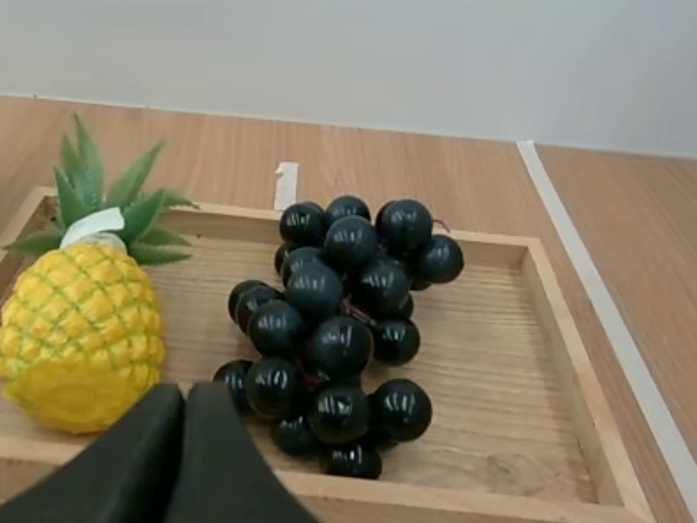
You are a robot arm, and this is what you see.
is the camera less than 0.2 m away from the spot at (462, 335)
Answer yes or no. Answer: No.
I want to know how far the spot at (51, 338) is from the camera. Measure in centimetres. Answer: 20.9 cm.
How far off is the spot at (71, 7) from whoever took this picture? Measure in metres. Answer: Somewhere near 0.425 m.
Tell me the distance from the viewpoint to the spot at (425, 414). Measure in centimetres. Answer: 23.2 cm, roughly.
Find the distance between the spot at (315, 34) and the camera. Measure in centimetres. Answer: Its depth is about 44.3 cm.
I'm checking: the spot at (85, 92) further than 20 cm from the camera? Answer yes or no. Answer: Yes.
